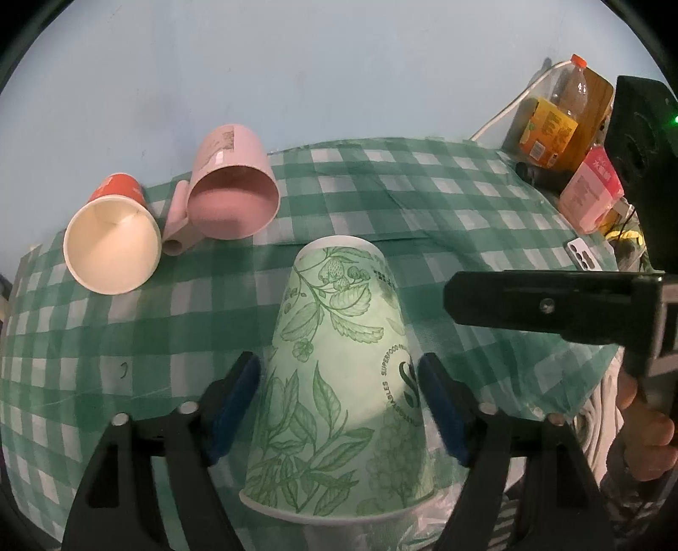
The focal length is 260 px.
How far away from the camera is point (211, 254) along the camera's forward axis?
0.653 feet

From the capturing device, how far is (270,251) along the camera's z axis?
0.21 metres

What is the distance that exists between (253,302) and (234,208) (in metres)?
0.09

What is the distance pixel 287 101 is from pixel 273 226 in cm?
15.5

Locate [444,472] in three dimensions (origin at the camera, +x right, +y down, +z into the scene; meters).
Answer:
(0.070, 0.122, 0.128)

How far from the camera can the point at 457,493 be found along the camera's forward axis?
0.390 ft

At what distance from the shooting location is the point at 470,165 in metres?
0.32

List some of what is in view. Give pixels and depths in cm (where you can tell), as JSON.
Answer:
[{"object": "pink pack", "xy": [593, 189]}, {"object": "green leaf-print paper cup", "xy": [339, 382], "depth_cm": 8.2}, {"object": "orange cap", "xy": [579, 61]}, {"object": "pink mug", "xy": [231, 187], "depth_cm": 21.1}, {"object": "orange paper cup", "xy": [112, 242]}, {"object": "yellow carton", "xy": [549, 132]}]

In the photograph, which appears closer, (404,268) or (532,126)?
(404,268)

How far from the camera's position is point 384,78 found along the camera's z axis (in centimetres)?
23.6

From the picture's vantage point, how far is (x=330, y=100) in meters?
0.25

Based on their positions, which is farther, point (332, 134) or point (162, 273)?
point (332, 134)

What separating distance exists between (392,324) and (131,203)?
0.19 metres

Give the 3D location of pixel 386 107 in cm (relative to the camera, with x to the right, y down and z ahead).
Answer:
(6.3, -23.0, 27.4)

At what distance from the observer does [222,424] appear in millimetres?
68

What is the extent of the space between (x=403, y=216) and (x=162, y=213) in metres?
0.25

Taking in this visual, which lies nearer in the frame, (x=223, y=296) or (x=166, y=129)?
(x=223, y=296)

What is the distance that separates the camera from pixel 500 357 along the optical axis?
0.17 metres
